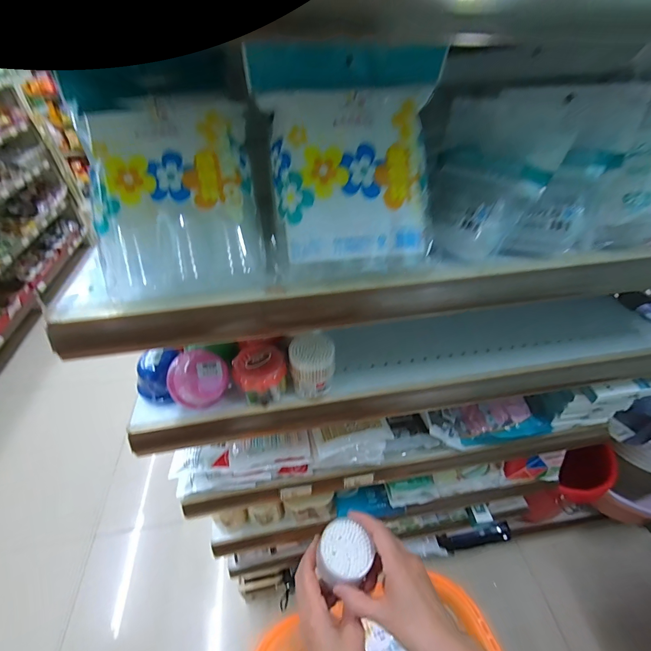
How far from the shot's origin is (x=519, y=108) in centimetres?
36.9

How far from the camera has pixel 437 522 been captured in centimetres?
99.7

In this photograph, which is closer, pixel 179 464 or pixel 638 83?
pixel 638 83

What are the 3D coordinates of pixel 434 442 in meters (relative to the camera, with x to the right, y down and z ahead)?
(0.216, 0.231, 0.678)

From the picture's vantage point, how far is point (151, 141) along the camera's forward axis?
0.33 metres

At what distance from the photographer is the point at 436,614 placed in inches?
13.82

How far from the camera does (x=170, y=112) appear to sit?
13.28 inches

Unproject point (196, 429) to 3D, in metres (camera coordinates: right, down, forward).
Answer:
(-0.197, 0.159, 0.522)

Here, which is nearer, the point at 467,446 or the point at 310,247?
the point at 310,247

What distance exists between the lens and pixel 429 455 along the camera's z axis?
27.01 inches

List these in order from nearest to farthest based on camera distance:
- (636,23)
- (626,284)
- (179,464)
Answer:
1. (636,23)
2. (626,284)
3. (179,464)

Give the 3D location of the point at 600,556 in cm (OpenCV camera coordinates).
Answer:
(99.0, 83.2, 123.3)

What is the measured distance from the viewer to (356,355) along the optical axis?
54.9 centimetres

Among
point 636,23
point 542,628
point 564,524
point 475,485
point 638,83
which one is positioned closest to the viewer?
point 636,23

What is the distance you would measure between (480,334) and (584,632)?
127.7 centimetres

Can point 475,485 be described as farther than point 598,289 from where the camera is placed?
Yes

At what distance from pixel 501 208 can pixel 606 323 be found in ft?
1.39

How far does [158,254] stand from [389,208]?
0.765 feet

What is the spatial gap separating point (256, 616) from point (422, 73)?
151.0 centimetres

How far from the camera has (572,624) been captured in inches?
44.57

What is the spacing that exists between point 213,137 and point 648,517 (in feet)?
5.61

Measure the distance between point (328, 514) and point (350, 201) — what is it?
74.4cm

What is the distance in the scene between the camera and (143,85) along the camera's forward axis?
1.378 feet
